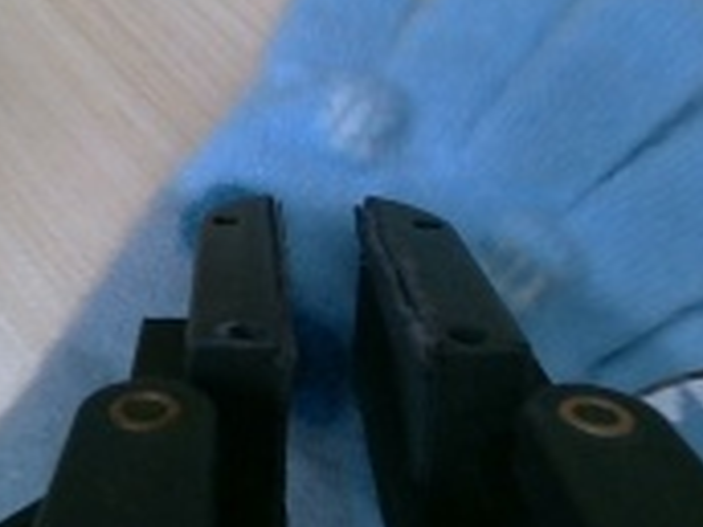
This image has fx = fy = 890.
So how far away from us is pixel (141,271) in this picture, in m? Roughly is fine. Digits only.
0.14

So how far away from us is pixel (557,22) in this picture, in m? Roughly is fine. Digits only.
0.13

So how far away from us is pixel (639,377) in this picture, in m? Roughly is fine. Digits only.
0.10

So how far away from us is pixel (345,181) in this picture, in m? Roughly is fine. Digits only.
0.11

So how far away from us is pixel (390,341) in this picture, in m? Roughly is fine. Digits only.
0.08

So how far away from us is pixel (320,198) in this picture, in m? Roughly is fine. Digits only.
0.11

